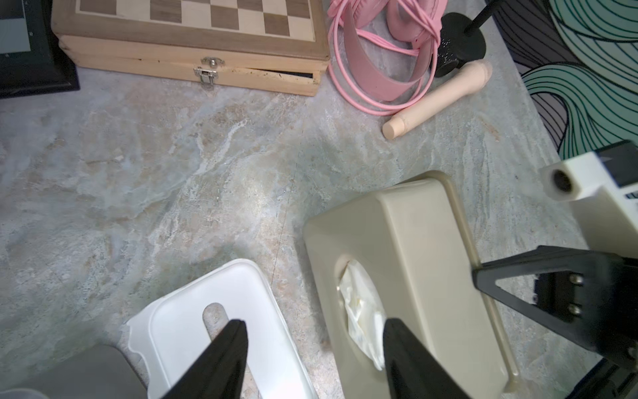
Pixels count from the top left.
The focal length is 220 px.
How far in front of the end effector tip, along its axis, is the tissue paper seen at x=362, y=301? It's 2.7 inches.
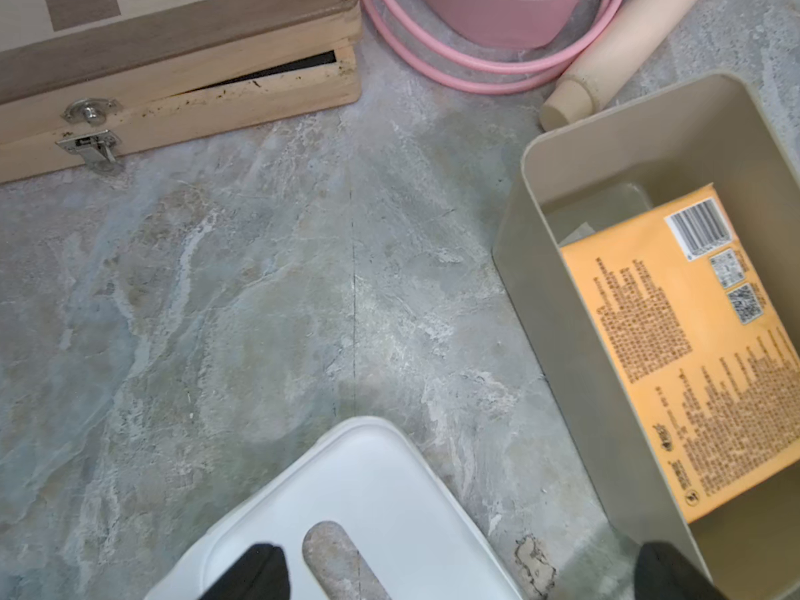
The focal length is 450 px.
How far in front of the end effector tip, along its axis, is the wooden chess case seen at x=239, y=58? It's 7.9 inches.
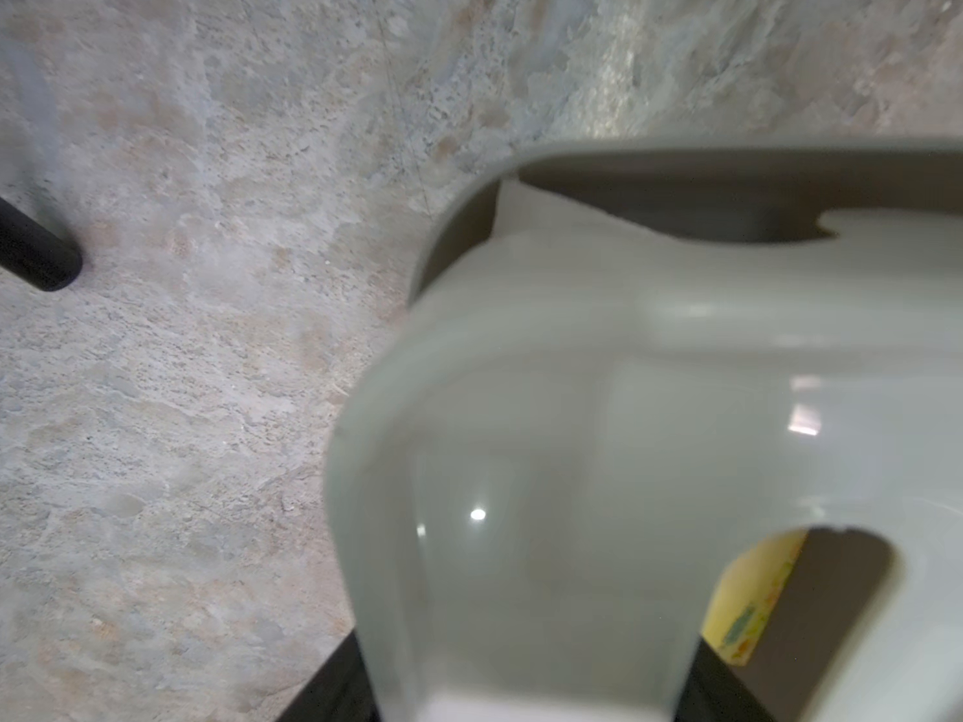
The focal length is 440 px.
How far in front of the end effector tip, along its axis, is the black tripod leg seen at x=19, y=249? It's 2.8 inches.
